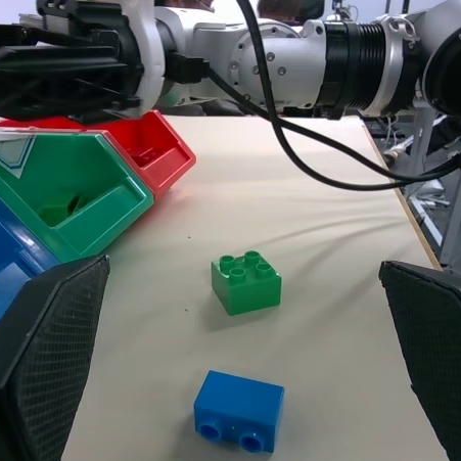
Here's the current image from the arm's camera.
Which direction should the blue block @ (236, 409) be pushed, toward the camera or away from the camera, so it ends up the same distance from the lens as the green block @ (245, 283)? away from the camera
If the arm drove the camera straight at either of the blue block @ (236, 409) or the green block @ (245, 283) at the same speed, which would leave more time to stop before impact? the green block
